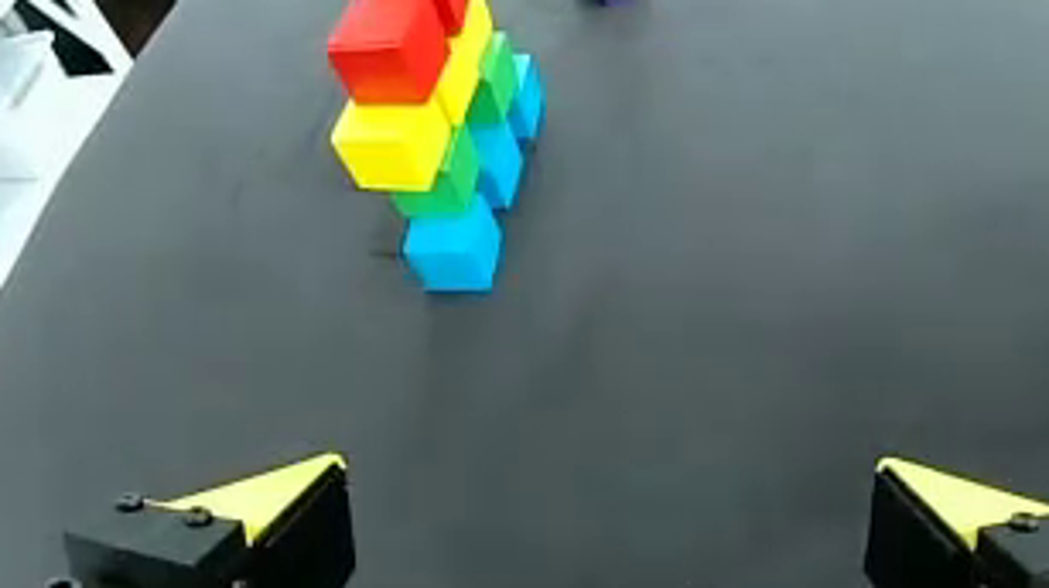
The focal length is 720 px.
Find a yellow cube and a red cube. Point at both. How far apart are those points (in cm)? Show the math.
Yellow cube: pixel (394, 148), depth ≈ 24.4 cm
Red cube: pixel (387, 39), depth ≈ 22.7 cm
Gap in the image plane ≈ 3.5 cm
Depth gap = 24.4 − 22.7 = 1.7 cm
Distance = √(gap in the image plane² + depth gap²) = √(3.5² + 1.7²) = 3.9 cm
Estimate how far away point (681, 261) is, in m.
0.299
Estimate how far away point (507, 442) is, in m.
0.261
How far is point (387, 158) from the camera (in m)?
0.248
